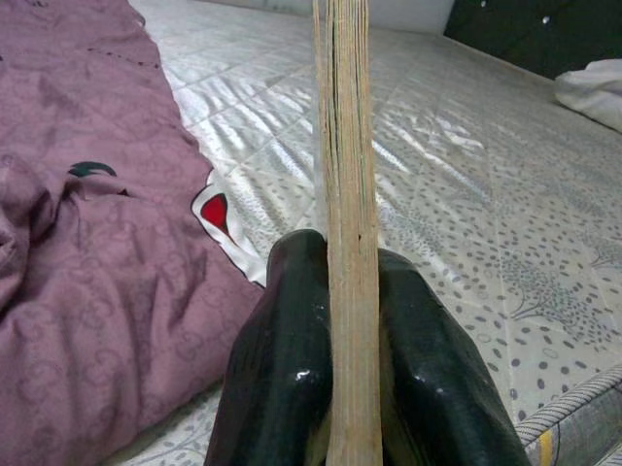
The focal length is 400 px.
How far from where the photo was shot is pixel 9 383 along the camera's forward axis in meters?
0.146

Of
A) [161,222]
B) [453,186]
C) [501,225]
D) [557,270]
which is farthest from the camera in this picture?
[453,186]

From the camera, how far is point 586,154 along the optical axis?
0.731 m

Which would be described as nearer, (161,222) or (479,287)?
(161,222)

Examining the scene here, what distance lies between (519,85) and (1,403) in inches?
52.90

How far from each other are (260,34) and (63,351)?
0.981 metres

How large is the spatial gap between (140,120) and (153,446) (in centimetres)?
31.5

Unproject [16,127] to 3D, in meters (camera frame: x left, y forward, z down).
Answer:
(0.271, 0.357, -0.094)

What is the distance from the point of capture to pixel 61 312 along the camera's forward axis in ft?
0.559

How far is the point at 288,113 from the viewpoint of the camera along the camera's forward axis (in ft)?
1.920

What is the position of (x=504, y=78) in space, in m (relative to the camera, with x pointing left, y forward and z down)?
(-0.587, 1.217, -0.474)

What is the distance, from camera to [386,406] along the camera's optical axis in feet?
0.199

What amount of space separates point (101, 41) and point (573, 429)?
0.748 m

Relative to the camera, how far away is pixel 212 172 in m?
0.332

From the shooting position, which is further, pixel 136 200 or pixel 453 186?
pixel 453 186

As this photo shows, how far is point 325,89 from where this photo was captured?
80 millimetres

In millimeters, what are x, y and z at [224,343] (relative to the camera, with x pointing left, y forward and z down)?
(50, 218, 62)

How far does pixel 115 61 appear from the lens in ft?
1.821

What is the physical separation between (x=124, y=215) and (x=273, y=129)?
0.321 metres

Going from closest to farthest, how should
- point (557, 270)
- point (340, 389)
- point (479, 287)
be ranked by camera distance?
1. point (340, 389)
2. point (479, 287)
3. point (557, 270)

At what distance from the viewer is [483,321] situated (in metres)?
0.307

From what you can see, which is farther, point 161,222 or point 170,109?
point 170,109

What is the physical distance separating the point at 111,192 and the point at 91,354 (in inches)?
5.74
